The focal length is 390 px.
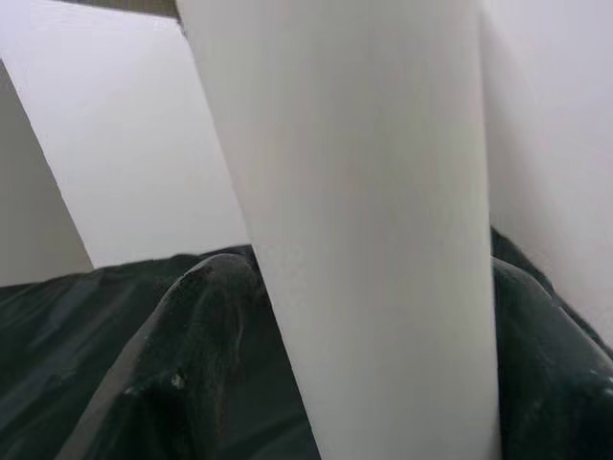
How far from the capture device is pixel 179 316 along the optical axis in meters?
0.067

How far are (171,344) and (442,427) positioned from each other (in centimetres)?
4.5

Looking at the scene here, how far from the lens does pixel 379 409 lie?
0.063m

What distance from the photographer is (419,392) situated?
0.198 ft

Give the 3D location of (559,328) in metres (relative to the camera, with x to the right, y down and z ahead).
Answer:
(0.040, 0.016, 0.061)

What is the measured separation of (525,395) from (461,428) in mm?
11

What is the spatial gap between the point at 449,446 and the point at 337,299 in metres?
0.031

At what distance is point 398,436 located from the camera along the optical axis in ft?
0.210

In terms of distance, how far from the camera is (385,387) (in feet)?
0.202

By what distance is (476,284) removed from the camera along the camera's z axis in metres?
0.061

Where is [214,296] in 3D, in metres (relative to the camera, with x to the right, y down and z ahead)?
(-0.018, 0.014, 0.074)

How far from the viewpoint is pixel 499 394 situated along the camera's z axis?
0.208 feet

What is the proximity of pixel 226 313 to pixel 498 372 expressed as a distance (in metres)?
0.049

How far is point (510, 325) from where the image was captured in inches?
2.49

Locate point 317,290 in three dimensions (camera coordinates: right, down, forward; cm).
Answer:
(0.2, 1.0, 6.1)

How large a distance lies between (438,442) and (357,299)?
2.8 cm

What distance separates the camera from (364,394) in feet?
0.208
